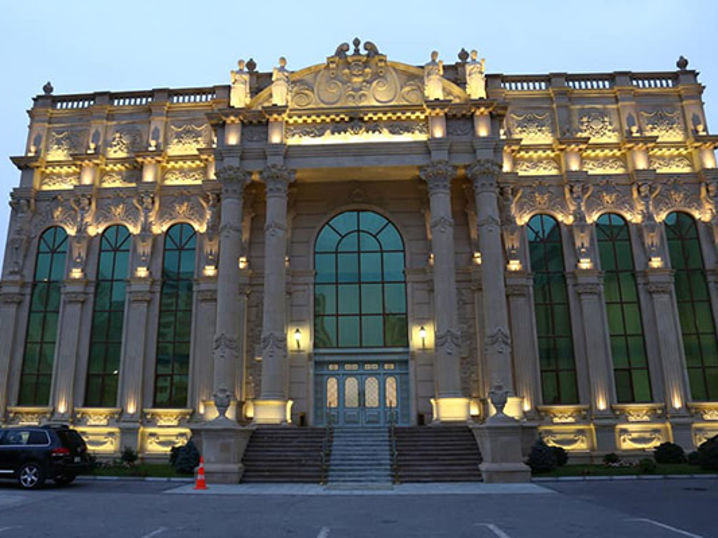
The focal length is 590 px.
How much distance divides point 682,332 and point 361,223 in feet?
48.9

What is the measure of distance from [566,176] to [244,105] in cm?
1517

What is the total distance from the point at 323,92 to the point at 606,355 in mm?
17099

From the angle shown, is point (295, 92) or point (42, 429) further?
point (295, 92)

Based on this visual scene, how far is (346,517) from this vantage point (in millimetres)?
11415

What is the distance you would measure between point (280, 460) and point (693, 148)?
23.2 meters

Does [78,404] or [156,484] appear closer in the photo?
[156,484]

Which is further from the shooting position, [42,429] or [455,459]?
[455,459]

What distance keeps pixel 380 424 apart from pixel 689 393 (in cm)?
1288

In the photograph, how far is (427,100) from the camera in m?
26.1

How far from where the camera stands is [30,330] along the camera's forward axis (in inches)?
1065

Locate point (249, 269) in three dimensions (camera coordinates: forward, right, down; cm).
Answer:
(2749, -511, 3)

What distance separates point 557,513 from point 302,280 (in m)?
17.6

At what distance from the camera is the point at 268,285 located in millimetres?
24189

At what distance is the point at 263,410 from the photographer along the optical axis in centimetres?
2256

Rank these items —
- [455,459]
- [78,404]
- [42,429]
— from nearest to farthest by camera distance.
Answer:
1. [42,429]
2. [455,459]
3. [78,404]

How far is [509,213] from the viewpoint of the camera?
27.2 metres

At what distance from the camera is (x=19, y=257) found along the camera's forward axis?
27.3m

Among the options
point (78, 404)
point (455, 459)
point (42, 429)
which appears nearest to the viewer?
point (42, 429)

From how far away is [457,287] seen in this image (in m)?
27.2

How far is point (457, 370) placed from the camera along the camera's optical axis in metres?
23.1

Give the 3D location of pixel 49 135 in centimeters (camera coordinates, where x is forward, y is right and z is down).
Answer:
(2939, -1573, -681)

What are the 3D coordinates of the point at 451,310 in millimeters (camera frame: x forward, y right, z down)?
(23652, 3670, 1628)
